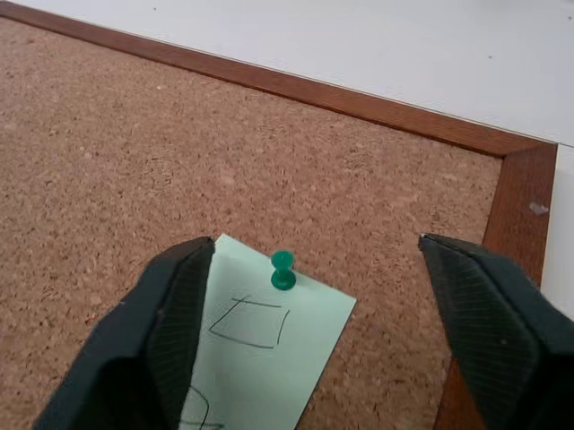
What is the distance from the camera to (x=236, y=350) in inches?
3.97

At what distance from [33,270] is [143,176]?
5.3 centimetres

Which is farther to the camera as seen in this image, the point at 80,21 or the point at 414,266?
the point at 80,21

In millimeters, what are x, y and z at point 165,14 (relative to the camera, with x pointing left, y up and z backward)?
(95, 164, -286)

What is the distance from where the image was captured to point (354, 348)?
0.100m

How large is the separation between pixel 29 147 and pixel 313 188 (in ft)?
0.444

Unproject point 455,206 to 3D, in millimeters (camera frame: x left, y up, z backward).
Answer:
(-66, 3, -133)

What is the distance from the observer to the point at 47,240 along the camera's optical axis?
0.128 m

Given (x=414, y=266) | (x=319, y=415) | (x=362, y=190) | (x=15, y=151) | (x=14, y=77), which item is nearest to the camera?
(x=319, y=415)

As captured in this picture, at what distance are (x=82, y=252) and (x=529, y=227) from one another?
0.158 meters

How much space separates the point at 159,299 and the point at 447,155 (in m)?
0.134

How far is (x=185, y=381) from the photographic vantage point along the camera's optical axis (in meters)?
0.074

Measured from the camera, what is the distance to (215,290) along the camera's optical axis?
11.3 centimetres

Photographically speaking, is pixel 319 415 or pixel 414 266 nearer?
pixel 319 415

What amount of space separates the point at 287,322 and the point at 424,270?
4.8 centimetres

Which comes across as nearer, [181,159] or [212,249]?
[212,249]

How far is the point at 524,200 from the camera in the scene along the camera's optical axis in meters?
0.129

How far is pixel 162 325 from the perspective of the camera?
6.3 cm

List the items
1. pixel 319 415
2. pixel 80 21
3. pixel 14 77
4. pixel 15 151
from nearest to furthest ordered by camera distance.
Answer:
pixel 319 415 < pixel 15 151 < pixel 14 77 < pixel 80 21

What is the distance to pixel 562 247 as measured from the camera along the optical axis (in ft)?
0.432

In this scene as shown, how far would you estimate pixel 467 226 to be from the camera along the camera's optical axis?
0.127 m

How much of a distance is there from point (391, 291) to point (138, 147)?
125 millimetres

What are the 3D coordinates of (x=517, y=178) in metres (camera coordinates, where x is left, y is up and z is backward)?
(-0.093, 0.014, -0.137)
